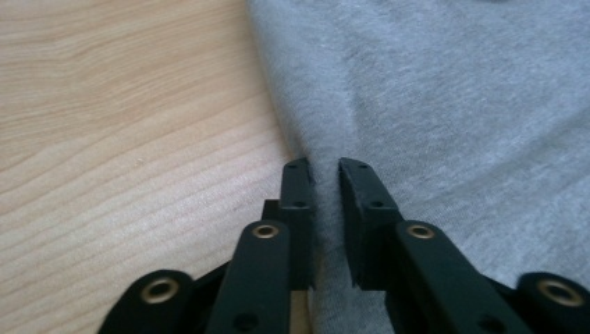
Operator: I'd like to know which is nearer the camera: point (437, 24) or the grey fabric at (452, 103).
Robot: the grey fabric at (452, 103)
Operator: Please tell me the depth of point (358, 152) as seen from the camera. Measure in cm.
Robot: approx. 10.9 cm
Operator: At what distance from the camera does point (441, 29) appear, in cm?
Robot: approx. 15.8 cm
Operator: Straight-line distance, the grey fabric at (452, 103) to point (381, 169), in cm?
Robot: approx. 5.1 cm
